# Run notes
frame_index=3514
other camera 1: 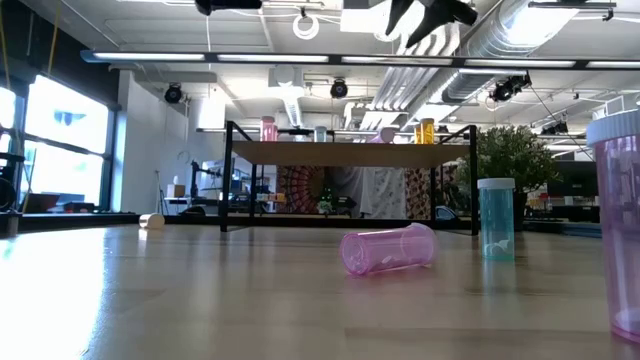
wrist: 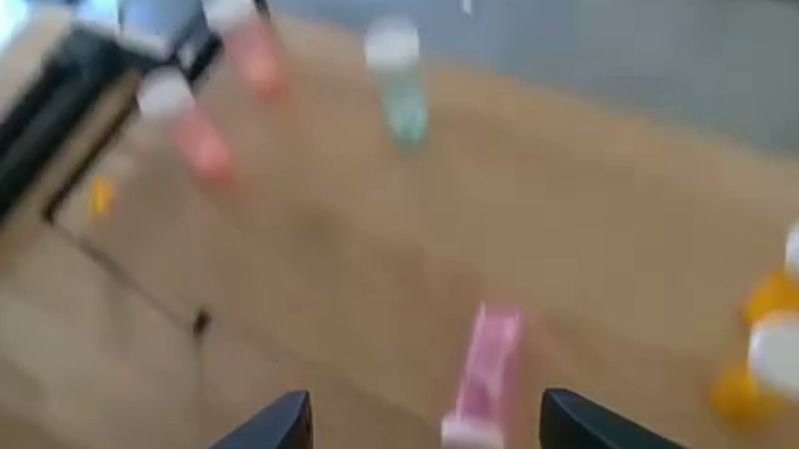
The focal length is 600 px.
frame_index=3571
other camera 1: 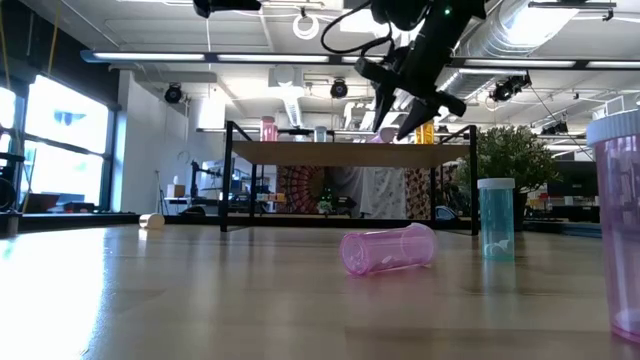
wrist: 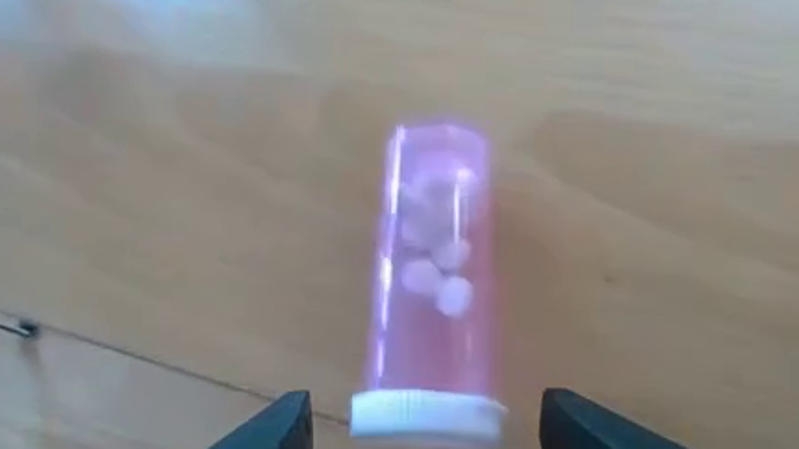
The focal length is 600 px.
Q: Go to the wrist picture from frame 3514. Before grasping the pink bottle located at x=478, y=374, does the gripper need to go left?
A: No.
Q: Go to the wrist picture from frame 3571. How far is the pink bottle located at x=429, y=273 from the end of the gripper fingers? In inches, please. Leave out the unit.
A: 1.2
